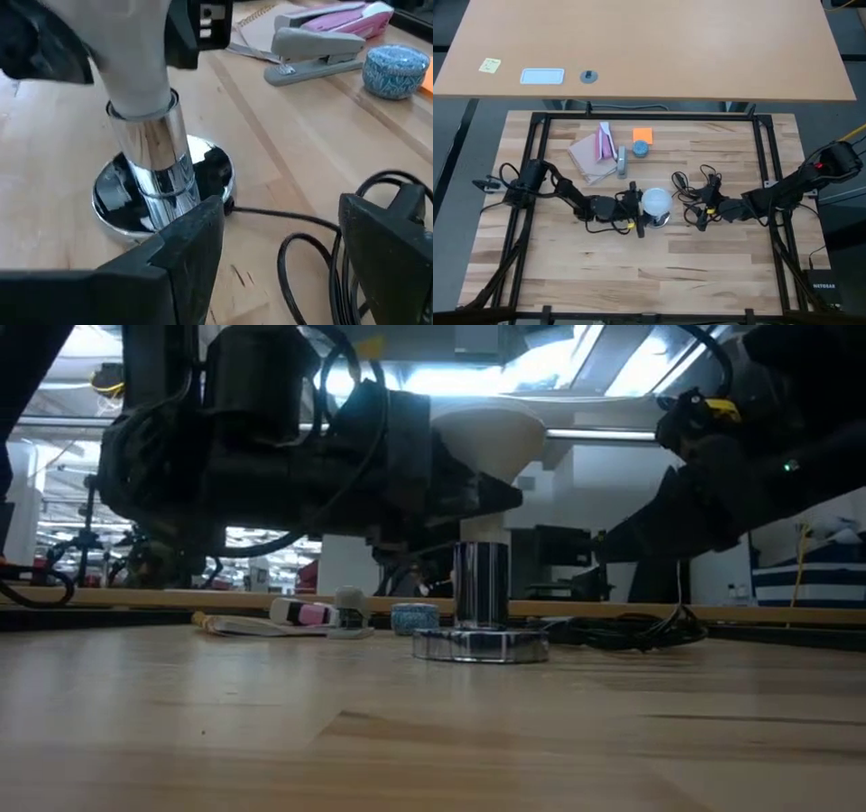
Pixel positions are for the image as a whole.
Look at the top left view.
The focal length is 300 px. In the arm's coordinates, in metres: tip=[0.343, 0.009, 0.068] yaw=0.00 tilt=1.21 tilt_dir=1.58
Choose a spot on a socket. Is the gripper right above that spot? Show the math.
Socket: pixel (162, 184)
Where the gripper would land: (279, 302)
Gap right in the image ≈ -0.070 m
Gap up in the image ≈ 0.060 m
Image right, in the arm's axes = (cos(yaw), sin(yaw)) = (cos(0.00), sin(0.00)) = (1.000, 0.000)
Image up, in the arm's axes = (-sin(yaw), cos(yaw)) = (0.000, 1.000)
Move = gap right · image right + gap up · image up = -0.070 · (1.000, 0.000) + 0.060 · (0.000, 1.000) = (-0.070, 0.060) m
Target = tip + move = (0.343, 0.009) + (-0.070, 0.060) = (0.273, 0.069) m
Length of the move = √((-0.070)² + 0.060²) = 0.092 m
Lined up (within 0.02 m)? 0.092 ≥ 0.02, so no
